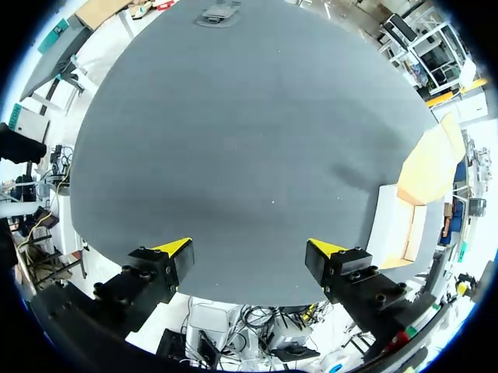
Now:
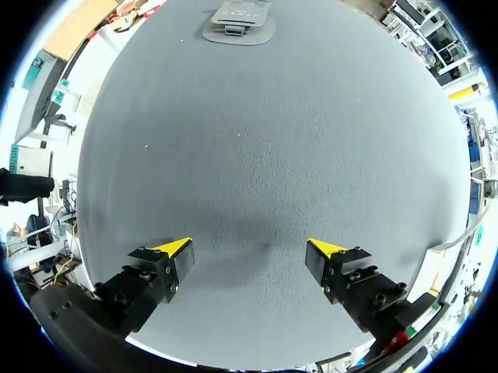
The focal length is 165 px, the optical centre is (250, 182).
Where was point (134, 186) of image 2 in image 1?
[139, 81]
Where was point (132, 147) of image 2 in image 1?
[145, 65]
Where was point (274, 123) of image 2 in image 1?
[219, 56]
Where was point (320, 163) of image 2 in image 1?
[242, 72]
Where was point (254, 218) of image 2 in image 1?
[197, 92]
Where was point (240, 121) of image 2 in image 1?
[203, 55]
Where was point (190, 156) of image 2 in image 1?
[174, 67]
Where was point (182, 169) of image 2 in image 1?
[168, 72]
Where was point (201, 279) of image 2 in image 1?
[155, 128]
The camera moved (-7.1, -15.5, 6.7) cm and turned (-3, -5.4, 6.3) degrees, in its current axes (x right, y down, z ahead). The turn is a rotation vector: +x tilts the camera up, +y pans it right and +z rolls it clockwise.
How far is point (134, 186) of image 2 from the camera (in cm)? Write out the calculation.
In image 1: (139, 81)
Lens distortion: too large to triangulate
Depth ≈ 12.2 cm
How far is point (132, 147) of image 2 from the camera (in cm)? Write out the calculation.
In image 1: (145, 65)
Lens distortion: too large to triangulate
Depth ≈ 12.2 cm
